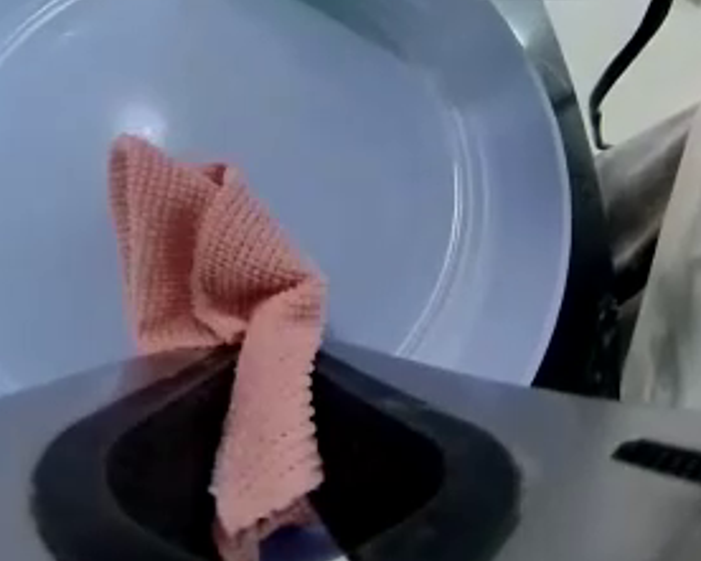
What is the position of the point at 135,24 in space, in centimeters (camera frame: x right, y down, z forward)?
(-8.6, -10.2, 11.6)

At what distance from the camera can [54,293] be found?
10.7 centimetres

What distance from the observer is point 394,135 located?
139 millimetres

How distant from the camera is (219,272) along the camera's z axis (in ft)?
0.344

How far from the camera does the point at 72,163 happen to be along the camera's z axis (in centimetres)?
11.1

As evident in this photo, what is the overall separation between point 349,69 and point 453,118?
0.045 meters

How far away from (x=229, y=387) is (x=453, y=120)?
121mm

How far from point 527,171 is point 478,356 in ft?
0.206

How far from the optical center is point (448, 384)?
8.8 centimetres

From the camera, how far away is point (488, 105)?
13.4 centimetres

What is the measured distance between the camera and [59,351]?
0.107 m

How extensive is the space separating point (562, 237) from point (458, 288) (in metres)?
0.038

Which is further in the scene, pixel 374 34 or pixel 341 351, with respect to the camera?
pixel 374 34

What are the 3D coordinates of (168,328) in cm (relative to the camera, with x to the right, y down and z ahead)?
(-5.1, 1.6, 10.5)

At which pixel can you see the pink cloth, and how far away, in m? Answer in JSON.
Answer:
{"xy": [206, 293], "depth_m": 0.105}

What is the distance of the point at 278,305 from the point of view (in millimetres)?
102

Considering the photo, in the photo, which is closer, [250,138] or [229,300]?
[229,300]
